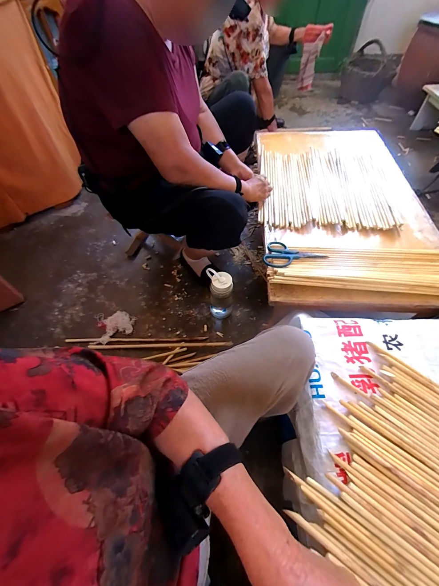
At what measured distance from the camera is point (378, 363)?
1.666ft

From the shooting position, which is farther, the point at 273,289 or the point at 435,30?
the point at 435,30

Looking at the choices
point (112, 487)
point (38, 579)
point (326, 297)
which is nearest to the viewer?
point (38, 579)

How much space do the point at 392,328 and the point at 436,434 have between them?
0.659 ft

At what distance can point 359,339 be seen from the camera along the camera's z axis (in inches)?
21.28

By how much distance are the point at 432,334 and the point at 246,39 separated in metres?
1.298

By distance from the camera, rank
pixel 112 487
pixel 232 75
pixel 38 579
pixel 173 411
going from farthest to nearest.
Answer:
1. pixel 232 75
2. pixel 173 411
3. pixel 112 487
4. pixel 38 579

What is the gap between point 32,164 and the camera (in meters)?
1.083

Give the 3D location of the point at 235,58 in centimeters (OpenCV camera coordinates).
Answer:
(7.2, -104.6, 113.9)

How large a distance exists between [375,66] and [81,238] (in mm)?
2049

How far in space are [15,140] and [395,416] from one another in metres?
1.503

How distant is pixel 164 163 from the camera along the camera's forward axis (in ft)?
2.032

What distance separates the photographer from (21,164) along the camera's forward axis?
105.6cm

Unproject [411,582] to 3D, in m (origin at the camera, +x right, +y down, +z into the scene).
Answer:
(0.253, 0.381, 0.336)

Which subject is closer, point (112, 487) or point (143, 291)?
point (112, 487)

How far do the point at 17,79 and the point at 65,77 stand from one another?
665mm

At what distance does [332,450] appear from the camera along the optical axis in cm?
43.3

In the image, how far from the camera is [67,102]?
2.029 ft

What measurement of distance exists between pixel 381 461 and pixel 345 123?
1.820 metres

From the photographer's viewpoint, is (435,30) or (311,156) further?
(435,30)

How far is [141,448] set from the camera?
249 millimetres

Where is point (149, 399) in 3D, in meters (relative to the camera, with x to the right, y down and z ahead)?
(-0.074, 0.112, 0.267)

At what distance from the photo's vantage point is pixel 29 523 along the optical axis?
15.3 cm
